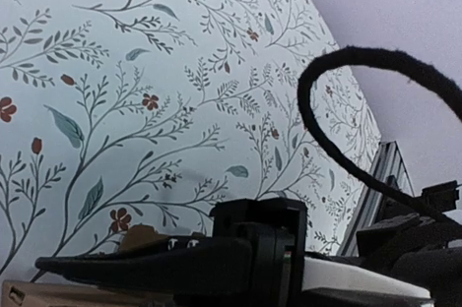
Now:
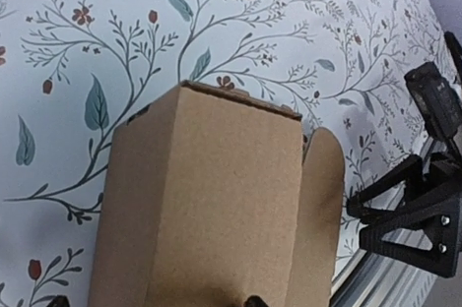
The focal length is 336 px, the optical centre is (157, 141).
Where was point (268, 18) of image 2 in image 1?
[173, 129]
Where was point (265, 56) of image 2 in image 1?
[168, 176]
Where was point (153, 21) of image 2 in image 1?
[36, 151]
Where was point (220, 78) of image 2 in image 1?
[114, 211]
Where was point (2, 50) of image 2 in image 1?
out of view
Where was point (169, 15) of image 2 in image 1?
[56, 142]
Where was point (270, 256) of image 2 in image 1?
out of view
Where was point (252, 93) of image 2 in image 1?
[152, 224]
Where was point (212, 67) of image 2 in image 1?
[105, 200]
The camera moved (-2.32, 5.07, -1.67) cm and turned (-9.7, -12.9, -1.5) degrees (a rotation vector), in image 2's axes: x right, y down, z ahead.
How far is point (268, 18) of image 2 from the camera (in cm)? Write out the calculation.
Match in image 1: (173, 129)
Lens distortion: too large to triangulate
Depth by eye: about 24.7 cm
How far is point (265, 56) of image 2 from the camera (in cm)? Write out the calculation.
Match in image 1: (168, 176)
Lens distortion: too large to triangulate
Depth by eye: about 23.9 cm
